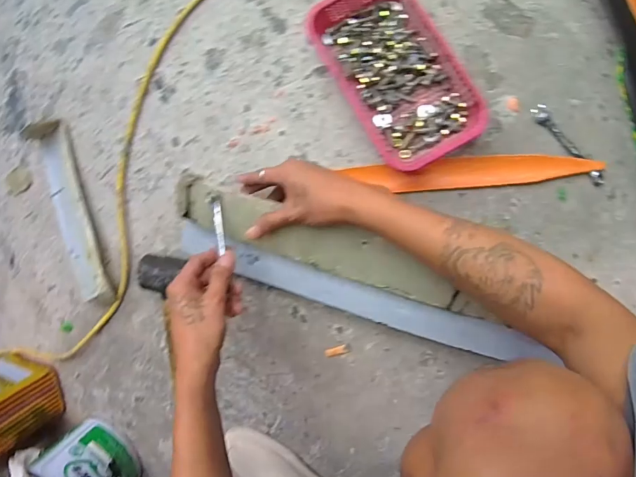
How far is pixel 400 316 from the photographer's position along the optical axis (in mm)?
504

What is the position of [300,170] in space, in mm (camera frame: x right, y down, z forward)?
(-19, -70, 442)

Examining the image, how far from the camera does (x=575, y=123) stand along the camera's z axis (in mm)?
465

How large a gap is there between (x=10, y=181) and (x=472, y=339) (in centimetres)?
84.3

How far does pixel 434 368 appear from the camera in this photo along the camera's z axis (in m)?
0.546

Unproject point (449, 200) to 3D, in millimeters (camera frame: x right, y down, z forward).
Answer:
(162, -47, 515)

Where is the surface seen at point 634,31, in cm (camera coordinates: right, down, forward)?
(38.2, -26.3, 37.9)

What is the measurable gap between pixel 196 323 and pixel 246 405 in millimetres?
266

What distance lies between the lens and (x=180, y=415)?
38.1 cm

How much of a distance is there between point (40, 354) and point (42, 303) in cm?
11.2

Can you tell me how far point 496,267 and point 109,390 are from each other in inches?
27.21

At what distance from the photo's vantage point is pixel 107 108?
23.55 inches

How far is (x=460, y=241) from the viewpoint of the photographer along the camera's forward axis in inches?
14.16

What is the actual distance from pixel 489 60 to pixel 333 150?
0.753ft

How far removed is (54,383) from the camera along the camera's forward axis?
695 millimetres

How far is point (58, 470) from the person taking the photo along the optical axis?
1.778 feet

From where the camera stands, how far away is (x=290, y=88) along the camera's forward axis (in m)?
0.532

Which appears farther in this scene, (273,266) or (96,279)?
(96,279)

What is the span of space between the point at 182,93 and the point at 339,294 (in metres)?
0.351
